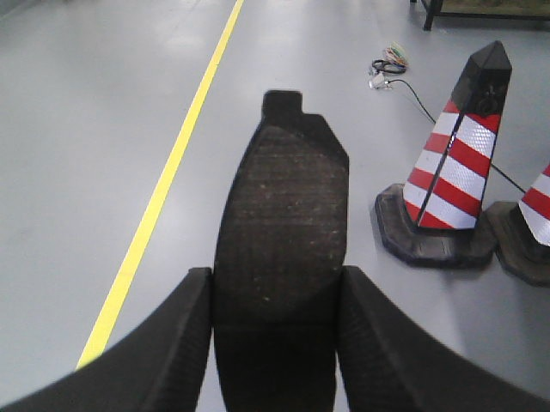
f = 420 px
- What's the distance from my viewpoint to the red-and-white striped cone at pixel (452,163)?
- about 1.2 metres
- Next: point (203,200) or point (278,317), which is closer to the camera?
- point (278,317)
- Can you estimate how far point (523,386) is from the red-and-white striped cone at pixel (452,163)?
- about 0.6 metres
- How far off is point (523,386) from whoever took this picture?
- about 1.1 metres
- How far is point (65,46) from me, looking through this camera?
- about 2.7 metres
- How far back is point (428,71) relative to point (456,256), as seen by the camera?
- about 1.1 metres
